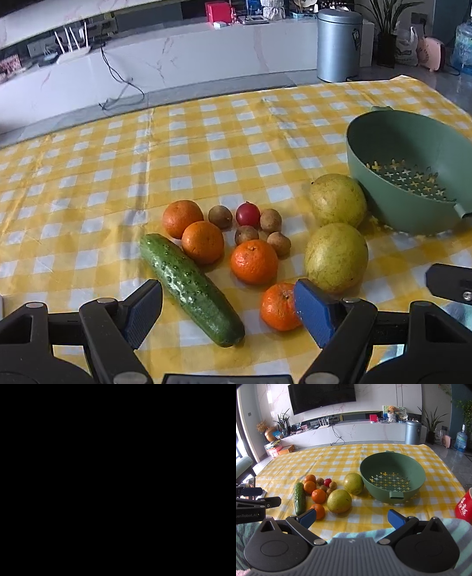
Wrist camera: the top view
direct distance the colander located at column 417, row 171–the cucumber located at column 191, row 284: 14.3 inches.
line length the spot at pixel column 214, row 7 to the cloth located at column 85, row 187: 63.9 inches.
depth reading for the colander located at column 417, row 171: 17.0 inches.
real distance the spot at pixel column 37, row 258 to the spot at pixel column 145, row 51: 59.8 inches.
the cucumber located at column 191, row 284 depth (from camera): 11.1 inches.
